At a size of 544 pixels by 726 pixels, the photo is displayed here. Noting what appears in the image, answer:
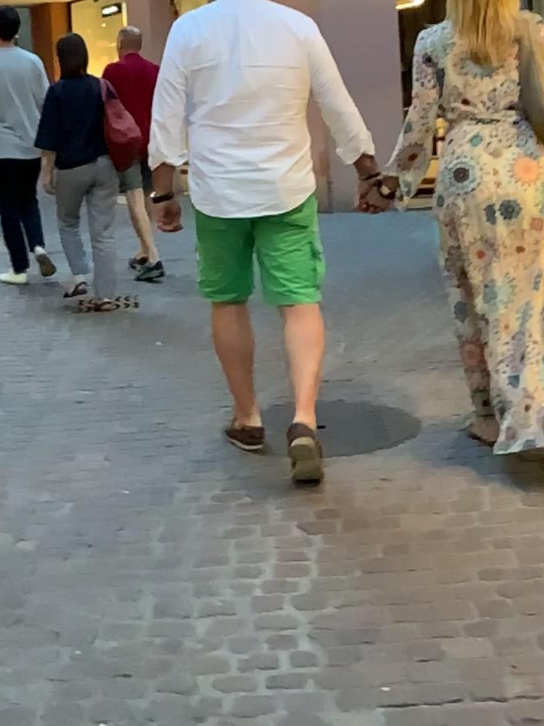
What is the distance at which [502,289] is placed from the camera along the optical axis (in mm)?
4375

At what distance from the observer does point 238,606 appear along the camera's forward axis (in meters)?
3.54

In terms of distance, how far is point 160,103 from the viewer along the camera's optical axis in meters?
4.53

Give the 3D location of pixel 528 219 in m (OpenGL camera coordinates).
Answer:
(0.80, 0.45, -4.35)

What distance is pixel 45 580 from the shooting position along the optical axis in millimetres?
3759

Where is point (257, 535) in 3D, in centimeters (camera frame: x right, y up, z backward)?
(-4, -49, -403)

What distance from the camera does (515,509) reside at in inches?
162

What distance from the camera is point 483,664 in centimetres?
316

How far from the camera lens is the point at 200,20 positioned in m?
4.45

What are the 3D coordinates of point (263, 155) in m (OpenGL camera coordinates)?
(-0.02, 0.67, -4.40)

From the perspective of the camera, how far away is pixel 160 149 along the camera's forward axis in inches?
179

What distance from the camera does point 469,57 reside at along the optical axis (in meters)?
4.37
